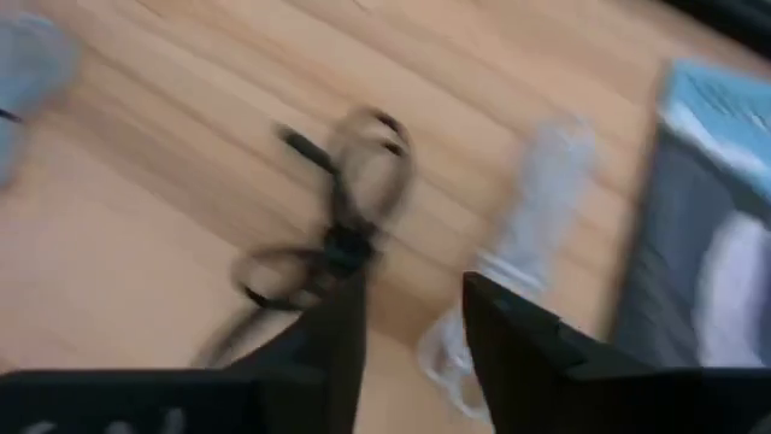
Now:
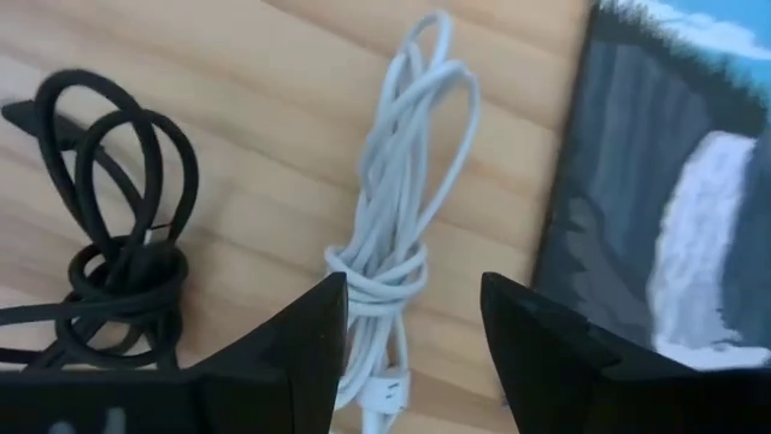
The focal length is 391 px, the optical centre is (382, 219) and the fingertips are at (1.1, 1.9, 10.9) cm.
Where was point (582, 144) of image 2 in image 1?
[657, 216]
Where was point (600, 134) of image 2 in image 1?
[668, 212]
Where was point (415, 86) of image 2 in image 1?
[558, 157]
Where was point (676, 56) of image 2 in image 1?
[722, 172]
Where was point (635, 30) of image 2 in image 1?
[693, 151]
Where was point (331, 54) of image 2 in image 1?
[486, 129]
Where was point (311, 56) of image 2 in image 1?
[472, 127]
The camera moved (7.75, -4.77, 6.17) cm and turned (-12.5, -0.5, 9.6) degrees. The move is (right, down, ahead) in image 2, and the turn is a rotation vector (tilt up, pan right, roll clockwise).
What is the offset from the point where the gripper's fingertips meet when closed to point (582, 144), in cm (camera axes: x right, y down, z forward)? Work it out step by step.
Same point in image 1: (657, 216)
Lens distortion: small
Corrected for the turn = (657, 216) rotated by (12.5, 0.5, -9.6) degrees = (661, 80)
Parallax in x = 661 - 582 = 79 px
Pixels from centre = 661 - 382 = 279 px
Depth = (focal length * move right - pixels from centre * move ahead) / parallax = (391 * 7.75 - 279 * 6.17) / 79 = (3030.25 - 1721.43) / 79 = 1308.82 / 79 = 16.6 cm
Right of the camera = (x - centre x) * depth / focal length = (582 - 382) * 16.6 / 391 = 8.5 cm
Down from the camera = (y - centre y) * depth / focal length = (144 - 219) * 16.6 / 391 = -3.2 cm
From the fingertips = (right, down, depth) - fingertips = (8.5, -3.2, 16.6) - (1.1, 1.9, 10.9) = (7.4, -5.1, 5.7) cm
Between the fingers? no
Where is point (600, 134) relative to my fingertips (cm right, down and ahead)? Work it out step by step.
Same point in image 1: (668, 212)
Lens distortion: small
Corrected for the turn = (668, 212) rotated by (12.5, 0.5, -9.6) degrees = (673, 74)
Parallax in x = 673 - 600 = 73 px
Pixels from centre = 673 - 382 = 291 px
Depth = (focal length * move right - pixels from centre * move ahead) / parallax = (391 * 7.75 - 291 * 6.17) / 73 = (3030.25 - 1795.47) / 73 = 1234.78 / 73 = 16.9 cm
Right of the camera = (x - centre x) * depth / focal length = (600 - 382) * 16.9 / 391 = 9.4 cm
Down from the camera = (y - centre y) * depth / focal length = (134 - 219) * 16.9 / 391 = -3.7 cm
From the fingertips = (right, down, depth) - fingertips = (9.4, -3.7, 16.9) - (1.1, 1.9, 10.9) = (8.3, -5.6, 6.0) cm
Between the fingers? no
